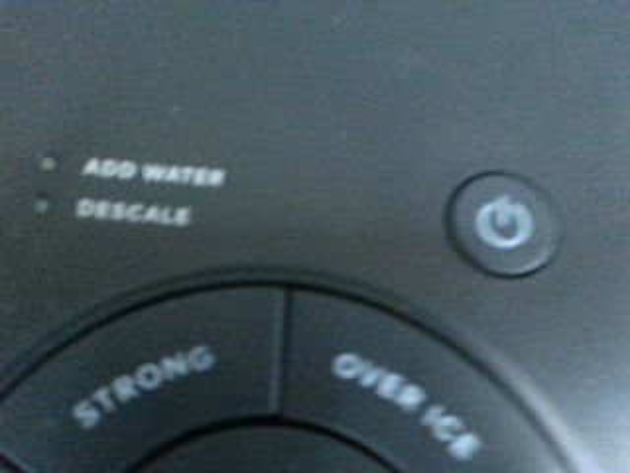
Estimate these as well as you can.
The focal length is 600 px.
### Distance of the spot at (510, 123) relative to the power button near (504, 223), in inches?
0.5 inches

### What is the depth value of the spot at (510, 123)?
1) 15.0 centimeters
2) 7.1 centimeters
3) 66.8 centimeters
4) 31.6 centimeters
2

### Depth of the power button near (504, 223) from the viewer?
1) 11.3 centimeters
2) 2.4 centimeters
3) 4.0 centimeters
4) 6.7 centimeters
4

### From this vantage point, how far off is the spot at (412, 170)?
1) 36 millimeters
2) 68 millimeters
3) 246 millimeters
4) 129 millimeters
2

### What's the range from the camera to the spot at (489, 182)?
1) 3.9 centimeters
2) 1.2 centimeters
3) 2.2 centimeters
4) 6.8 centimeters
4

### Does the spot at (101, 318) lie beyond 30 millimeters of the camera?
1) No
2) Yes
2

